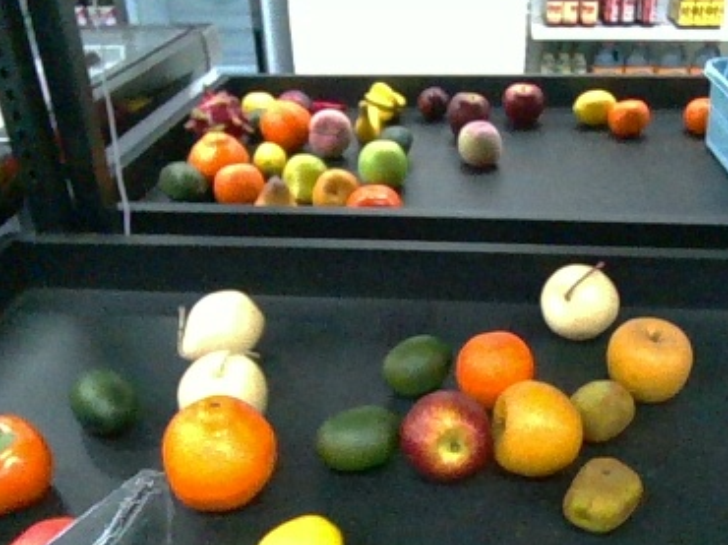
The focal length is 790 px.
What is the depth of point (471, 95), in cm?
159.9
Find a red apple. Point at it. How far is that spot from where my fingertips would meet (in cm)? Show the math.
Where the fingertips would meet: at (496, 501), depth ≈ 10.0 cm
Red apple: at (447, 439), depth ≈ 68.8 cm
Forward = object depth - fingertip depth = 68.8 - 10.0 = 58.8 cm
Right of the fingertips ≈ 0.3 cm
Down from the fingertips ≈ 7.7 cm
Straight-line distance = √(forward² + right² + down²) = √(58.8² + 0.3² + 7.7²) = 59.3 cm
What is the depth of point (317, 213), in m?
1.046
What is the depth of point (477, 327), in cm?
93.9
